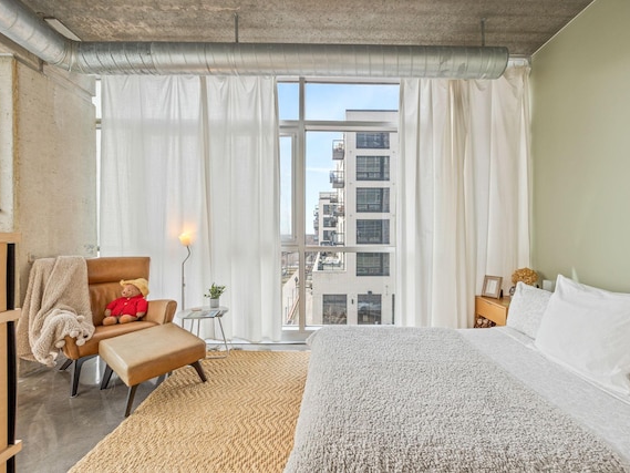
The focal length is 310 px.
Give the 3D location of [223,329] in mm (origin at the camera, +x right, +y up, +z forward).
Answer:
(-941, -961, 3282)

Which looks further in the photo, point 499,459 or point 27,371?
point 27,371

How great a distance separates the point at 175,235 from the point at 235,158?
100 centimetres

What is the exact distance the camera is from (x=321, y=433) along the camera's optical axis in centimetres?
105

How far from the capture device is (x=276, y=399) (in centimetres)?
222

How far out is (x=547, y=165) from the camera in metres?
2.75

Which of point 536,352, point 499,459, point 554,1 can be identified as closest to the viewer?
point 499,459

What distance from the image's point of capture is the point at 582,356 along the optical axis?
1.55 metres

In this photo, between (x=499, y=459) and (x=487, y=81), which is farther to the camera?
(x=487, y=81)

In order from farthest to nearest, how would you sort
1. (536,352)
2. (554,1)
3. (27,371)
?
(27,371) > (554,1) > (536,352)

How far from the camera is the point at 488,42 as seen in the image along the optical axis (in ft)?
9.42

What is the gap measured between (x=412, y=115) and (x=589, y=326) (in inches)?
93.4

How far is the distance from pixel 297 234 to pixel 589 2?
311cm

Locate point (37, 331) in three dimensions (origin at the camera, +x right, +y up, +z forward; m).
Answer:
(-2.10, -0.72, 2.47)

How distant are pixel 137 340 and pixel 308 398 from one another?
1584mm

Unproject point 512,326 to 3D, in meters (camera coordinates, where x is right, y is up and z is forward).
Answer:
(1.46, -0.66, 2.24)

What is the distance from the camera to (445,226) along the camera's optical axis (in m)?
3.06

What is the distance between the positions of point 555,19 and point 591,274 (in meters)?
2.09

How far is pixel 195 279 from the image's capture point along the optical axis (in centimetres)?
330

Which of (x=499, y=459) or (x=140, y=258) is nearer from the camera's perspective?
(x=499, y=459)

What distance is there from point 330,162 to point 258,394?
239cm

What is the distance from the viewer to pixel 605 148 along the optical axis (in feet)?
7.00

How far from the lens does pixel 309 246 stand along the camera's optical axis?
11.4ft
